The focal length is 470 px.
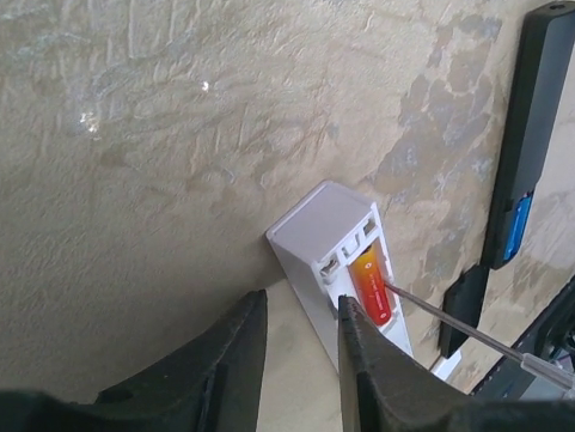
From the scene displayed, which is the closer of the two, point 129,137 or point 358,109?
point 129,137

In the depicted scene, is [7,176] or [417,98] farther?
[417,98]

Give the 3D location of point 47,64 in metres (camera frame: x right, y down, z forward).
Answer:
(-0.044, -0.028, 0.090)

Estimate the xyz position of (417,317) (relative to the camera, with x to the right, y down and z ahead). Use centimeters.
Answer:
(7.1, 5.5, 24.8)

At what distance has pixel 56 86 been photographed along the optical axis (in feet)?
0.302

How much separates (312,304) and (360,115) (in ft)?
0.215

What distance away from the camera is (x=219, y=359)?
3.55 inches

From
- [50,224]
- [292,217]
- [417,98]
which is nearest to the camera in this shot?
[50,224]

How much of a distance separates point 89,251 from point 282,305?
2.90 inches

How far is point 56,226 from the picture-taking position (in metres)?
0.103

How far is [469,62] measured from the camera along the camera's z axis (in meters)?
0.184

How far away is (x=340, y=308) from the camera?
0.420ft

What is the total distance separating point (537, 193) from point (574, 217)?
13.0 centimetres

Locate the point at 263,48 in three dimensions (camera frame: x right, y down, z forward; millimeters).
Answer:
(-6, -42, 118)

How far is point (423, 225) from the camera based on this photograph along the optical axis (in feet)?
0.694

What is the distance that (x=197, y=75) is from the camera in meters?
0.110

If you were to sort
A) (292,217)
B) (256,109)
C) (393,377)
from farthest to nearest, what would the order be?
1. (292,217)
2. (256,109)
3. (393,377)

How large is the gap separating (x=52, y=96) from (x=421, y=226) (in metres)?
0.161

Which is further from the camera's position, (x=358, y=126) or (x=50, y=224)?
(x=358, y=126)

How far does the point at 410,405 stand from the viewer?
66 millimetres

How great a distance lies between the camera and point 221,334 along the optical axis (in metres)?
0.105

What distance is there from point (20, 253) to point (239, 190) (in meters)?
0.054
